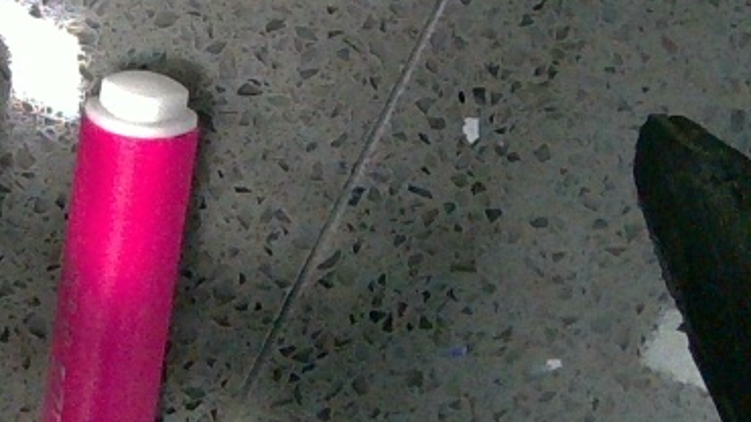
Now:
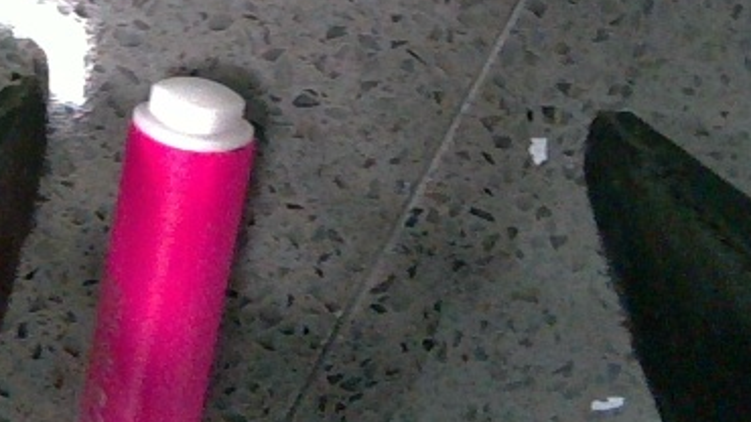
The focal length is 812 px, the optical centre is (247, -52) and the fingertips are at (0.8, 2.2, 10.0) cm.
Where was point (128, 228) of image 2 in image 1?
[84, 214]
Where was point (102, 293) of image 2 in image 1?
[62, 277]
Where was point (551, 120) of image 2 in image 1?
[481, 101]
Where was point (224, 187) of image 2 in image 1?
[171, 172]
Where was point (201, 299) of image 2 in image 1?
[154, 279]
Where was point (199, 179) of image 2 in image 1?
[147, 165]
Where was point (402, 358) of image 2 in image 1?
[351, 329]
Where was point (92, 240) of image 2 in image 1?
[53, 227]
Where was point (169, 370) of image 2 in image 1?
[126, 347]
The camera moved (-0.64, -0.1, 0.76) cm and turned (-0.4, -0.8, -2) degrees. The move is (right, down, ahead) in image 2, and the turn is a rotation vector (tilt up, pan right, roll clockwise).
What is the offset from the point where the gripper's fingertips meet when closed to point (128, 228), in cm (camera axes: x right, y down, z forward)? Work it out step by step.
Match in image 1: (84, 214)
Lens distortion: small
With the camera's turn undone = (84, 214) rotated by (0.4, 0.8, 2) degrees = (87, 201)
Shift in x = 87 − 128 = -41 px
Pixels from centre = 87 − 247 = -160 px
Depth = (focal length × move right − pixels from centre × move ahead) ÷ shift = (812 × (-0.64) − (-160) × 0.76) ÷ (-41) = (-519.68 − (-121.6)) ÷ (-41) = -398.08 ÷ (-41) = 9.7 cm
Right of the camera = (x − centre x) × depth ÷ focal length = (128 − 247) × 9.7 ÷ 812 = -1.4 cm
Down from the camera = (y − centre y) × depth ÷ focal length = (228 − (-52)) × 9.7 ÷ 812 = 3.3 cm
Offset = (right, down, depth) − fingertips = (-1.4, 3.3, 9.7) − (0.8, 2.2, 10.0) = (-2.2, 1.1, -0.3) cm
Is that point where the fingertips would close? maybe
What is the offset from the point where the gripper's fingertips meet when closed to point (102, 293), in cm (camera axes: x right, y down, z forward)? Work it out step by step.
Match in image 1: (62, 277)
Lens distortion: small
With the camera's turn undone = (62, 277) rotated by (0.4, 0.8, 2) degrees = (63, 263)
Shift in x = 63 − 102 = -39 px
Pixels from centre = 63 − 247 = -184 px
Depth = (focal length × move right − pixels from centre × move ahead) ÷ shift = (812 × (-0.64) − (-184) × 0.76) ÷ (-39) = (-519.68 − (-139.84)) ÷ (-39) = -379.84 ÷ (-39) = 9.7 cm
Right of the camera = (x − centre x) × depth ÷ focal length = (102 − 247) × 9.7 ÷ 812 = -1.7 cm
Down from the camera = (y − centre y) × depth ÷ focal length = (293 − (-52)) × 9.7 ÷ 812 = 4.1 cm
Offset = (right, down, depth) − fingertips = (-1.7, 4.1, 9.7) − (0.8, 2.2, 10.0) = (-2.5, 1.9, -0.3) cm
Is that point where the fingertips would close? maybe
